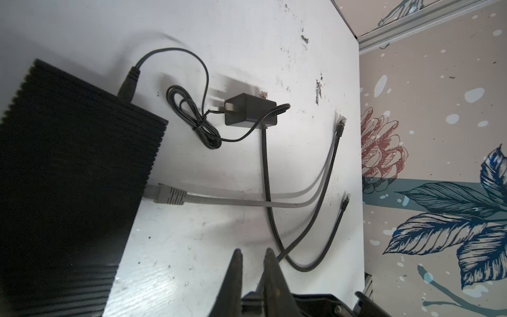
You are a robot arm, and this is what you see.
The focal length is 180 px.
If I tell someone to run a cable straight from the camera to one object, which needs less cable, the switch at <69, 164> or the grey plug at <169, 196>?

The switch

In a horizontally flipped copy of this image, which side of the grey plug at <169, 196> would the switch at <69, 164> be on, right or left?

Right

If a box is put right beside the switch at <69, 164> on its right-hand side in the picture, is it horizontally closer to the small black adapter at <249, 112> than the switch at <69, 164> is?

Yes

Reading the photo row by row from the bottom, which of the small black adapter at <249, 112> or the grey plug at <169, 196> would you reach first?

The grey plug

From the camera's perspective, should a hand pushing the grey plug at <169, 196> sideways away from the gripper start on its right or left side?

Right

If this photo were flipped upside down, would the switch at <69, 164> appear below the small black adapter at <249, 112>?

No

